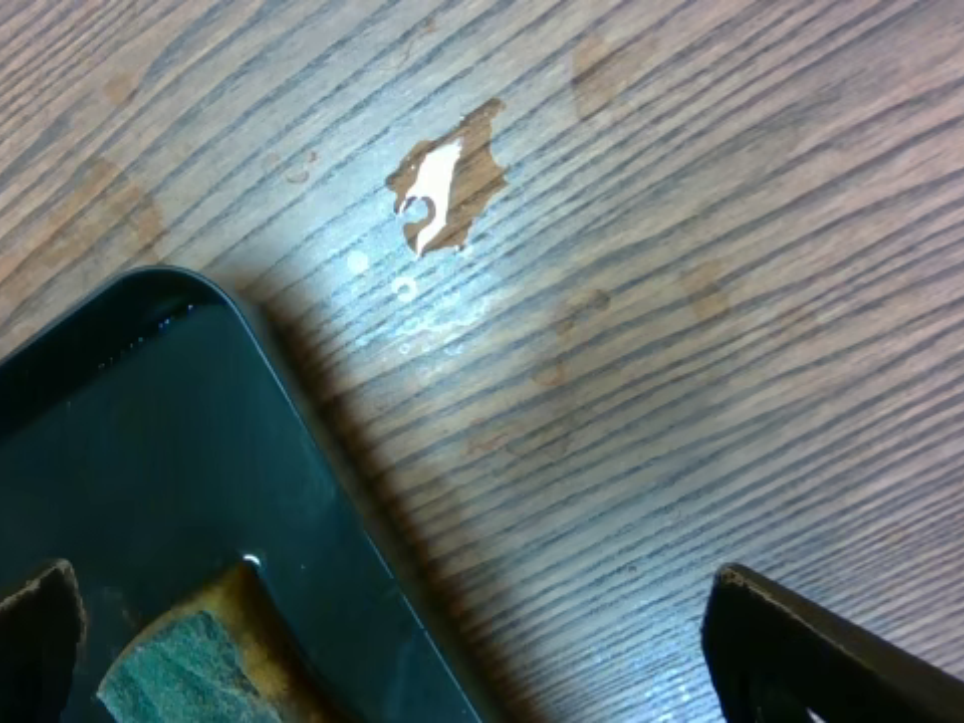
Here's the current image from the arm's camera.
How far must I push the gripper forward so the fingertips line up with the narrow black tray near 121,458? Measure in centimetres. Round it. 11
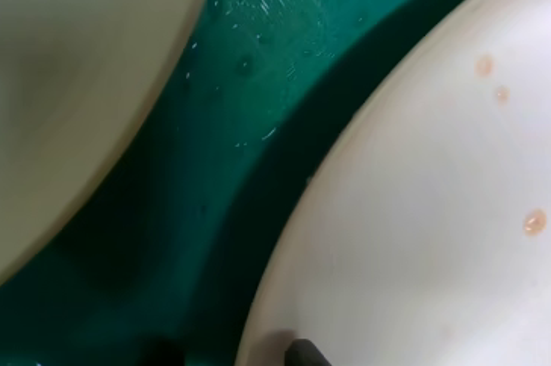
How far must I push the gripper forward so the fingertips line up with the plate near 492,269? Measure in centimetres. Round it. 2
